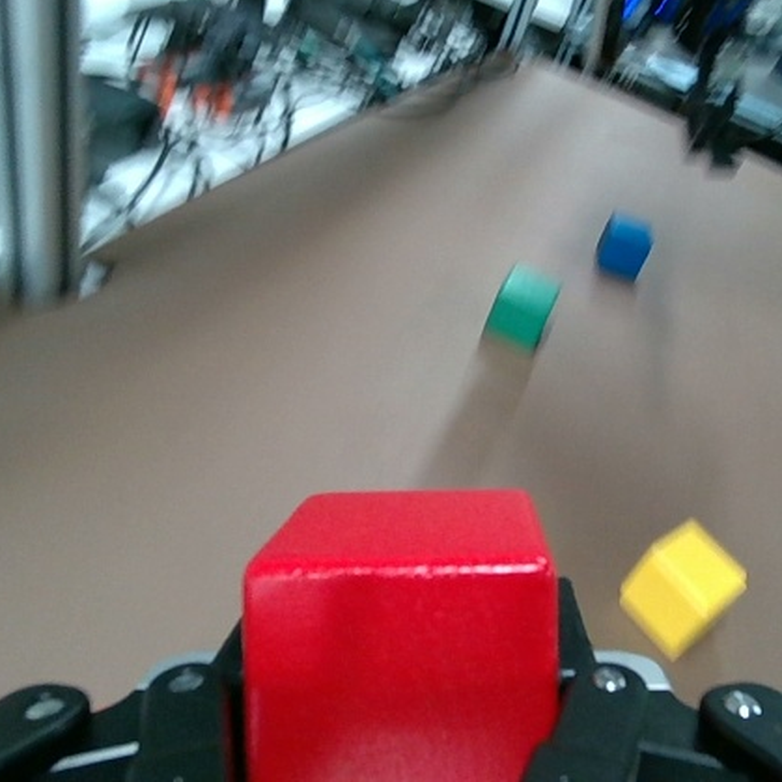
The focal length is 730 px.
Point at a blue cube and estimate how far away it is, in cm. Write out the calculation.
Location: (628, 241)
Endpoints: (614, 273), (636, 219)
Size in the image = sqrt((636 - 614)**2 + (273 - 219)**2) = 58 px
Actual size ~ 6.6 cm
Depth = focal length * actual size / size in the image = 730 * 6.6 / 58 = 83.1 cm
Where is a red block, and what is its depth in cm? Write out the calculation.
Location: (404, 609)
Endpoints: (243, 636), (557, 636)
Size in the image = 557 - 243 = 314 px
Actual size ~ 4.7 cm
Depth = focal length * actual size / size in the image = 730 * 4.7 / 314 = 10.9 cm
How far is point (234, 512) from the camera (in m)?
0.443
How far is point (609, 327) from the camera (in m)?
0.760
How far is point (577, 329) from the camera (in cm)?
73.6
